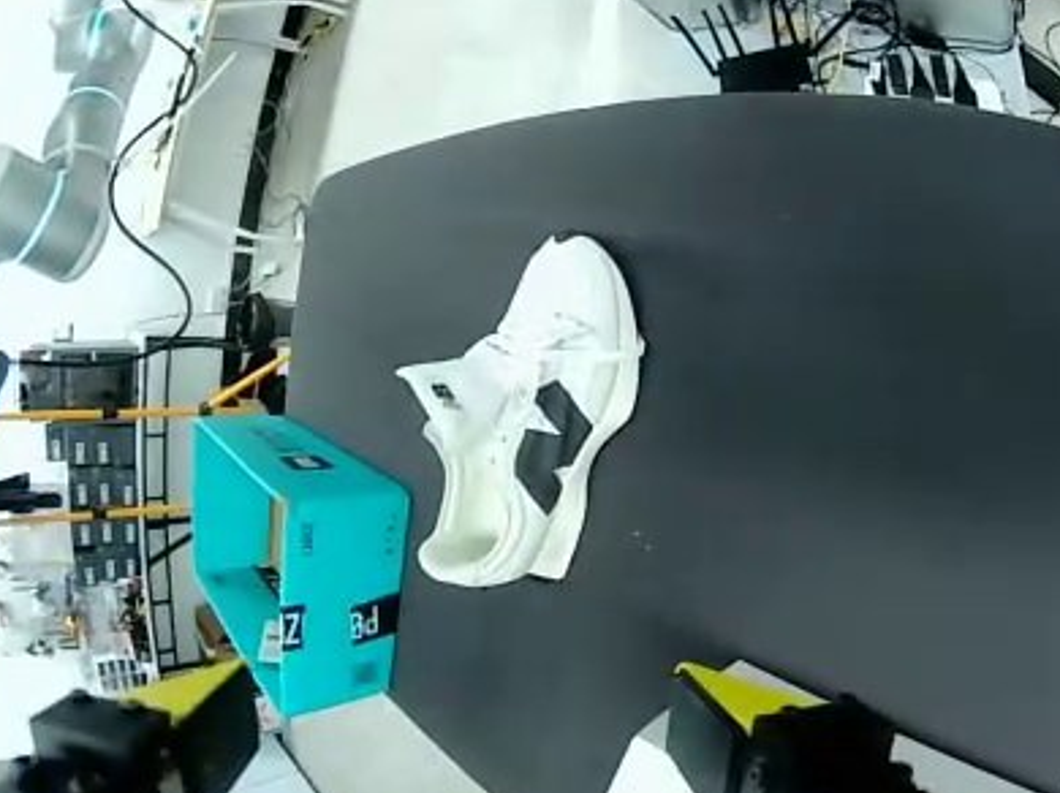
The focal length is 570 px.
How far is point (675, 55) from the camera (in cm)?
106.7
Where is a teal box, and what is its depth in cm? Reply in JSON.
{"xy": [300, 525], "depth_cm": 57.2}
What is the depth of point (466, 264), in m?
0.559
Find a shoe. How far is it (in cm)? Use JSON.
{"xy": [525, 411], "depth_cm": 40.3}
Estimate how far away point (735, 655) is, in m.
0.362
